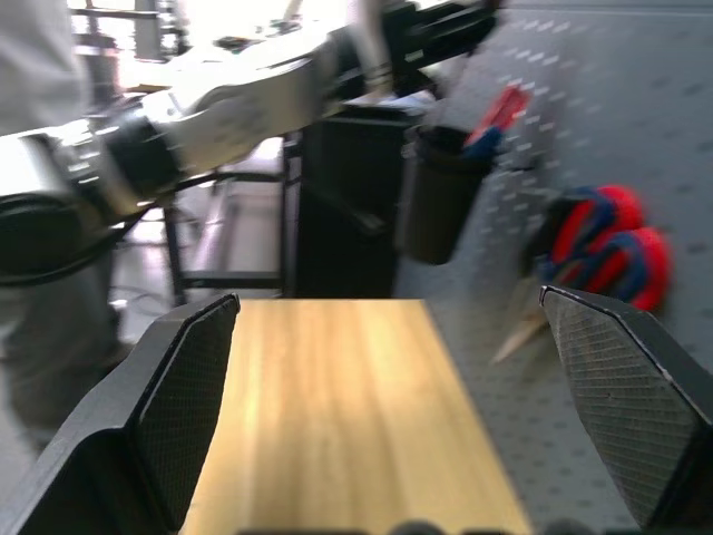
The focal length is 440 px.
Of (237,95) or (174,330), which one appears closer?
(174,330)

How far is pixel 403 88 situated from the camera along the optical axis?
312mm

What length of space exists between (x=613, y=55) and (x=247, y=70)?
0.781 ft

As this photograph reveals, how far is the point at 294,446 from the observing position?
0.407 metres

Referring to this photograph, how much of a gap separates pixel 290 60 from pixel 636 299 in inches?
9.64

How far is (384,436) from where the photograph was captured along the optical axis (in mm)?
432

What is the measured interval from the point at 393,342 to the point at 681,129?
1.272 feet

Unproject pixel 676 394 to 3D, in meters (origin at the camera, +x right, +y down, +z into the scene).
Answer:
(0.047, 0.018, 0.063)

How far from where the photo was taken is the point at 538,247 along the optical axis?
1.030 ft

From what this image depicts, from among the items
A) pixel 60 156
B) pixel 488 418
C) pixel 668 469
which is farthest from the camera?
pixel 488 418

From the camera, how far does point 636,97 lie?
266mm

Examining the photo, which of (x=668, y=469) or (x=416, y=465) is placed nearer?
(x=668, y=469)

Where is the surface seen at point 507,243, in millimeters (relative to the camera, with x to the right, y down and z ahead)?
(146, -24, 410)

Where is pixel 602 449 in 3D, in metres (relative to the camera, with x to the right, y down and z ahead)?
(0.048, 0.034, 0.083)

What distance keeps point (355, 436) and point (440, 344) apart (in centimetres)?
19.0

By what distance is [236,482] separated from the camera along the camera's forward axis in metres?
0.374

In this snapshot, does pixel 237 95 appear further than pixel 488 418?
No

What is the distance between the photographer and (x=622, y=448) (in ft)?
0.250

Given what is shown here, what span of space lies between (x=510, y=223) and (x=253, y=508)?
1.093ft

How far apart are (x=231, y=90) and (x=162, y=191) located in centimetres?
7.8

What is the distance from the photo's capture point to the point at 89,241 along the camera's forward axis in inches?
10.68

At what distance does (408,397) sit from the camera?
48.2 centimetres

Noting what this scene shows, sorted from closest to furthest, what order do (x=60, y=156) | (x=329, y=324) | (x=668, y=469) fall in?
(x=668, y=469), (x=60, y=156), (x=329, y=324)
